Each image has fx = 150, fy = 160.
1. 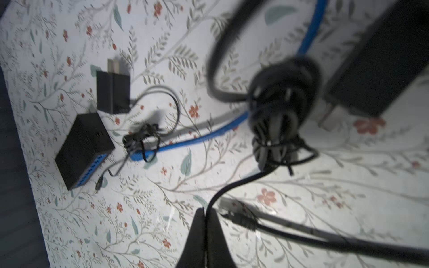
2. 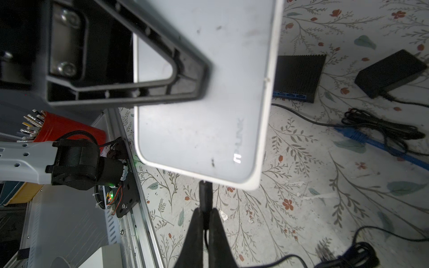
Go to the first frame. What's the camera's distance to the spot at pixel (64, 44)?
The depth is 0.266 meters.
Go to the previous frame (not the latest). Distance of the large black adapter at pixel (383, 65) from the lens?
Roughly 0.079 meters from the viewpoint.
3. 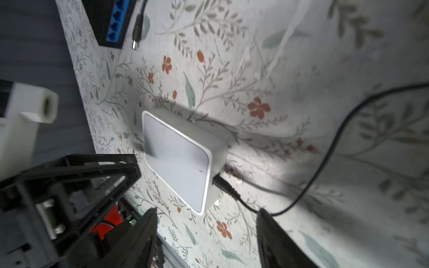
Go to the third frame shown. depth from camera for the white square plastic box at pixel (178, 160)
Around 0.140 meters.
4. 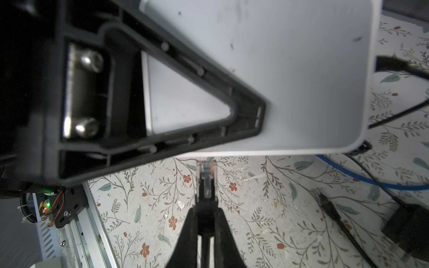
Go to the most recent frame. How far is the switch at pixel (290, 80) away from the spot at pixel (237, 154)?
Close to 0.040 meters.
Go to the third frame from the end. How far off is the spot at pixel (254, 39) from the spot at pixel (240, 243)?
Straight line: 0.258 meters.
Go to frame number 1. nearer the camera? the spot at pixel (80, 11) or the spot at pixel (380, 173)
The nearer one is the spot at pixel (380, 173).
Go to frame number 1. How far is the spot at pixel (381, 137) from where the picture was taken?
Roughly 0.100 meters from the viewpoint.
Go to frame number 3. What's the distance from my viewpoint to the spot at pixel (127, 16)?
That's 0.174 meters.
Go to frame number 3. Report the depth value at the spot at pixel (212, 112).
Roughly 0.130 meters.
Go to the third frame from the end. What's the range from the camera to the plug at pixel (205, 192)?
The depth is 0.094 meters.
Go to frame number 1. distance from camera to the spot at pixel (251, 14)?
Roughly 0.125 meters from the viewpoint.
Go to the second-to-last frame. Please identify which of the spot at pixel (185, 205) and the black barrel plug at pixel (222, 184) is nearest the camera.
I'd say the black barrel plug at pixel (222, 184).
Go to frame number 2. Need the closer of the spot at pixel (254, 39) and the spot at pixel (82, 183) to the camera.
It's the spot at pixel (254, 39).
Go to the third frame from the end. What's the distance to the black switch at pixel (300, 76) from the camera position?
The depth is 0.241 meters.
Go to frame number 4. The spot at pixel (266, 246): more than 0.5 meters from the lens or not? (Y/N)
N
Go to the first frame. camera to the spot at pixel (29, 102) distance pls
Depth: 0.382 meters.
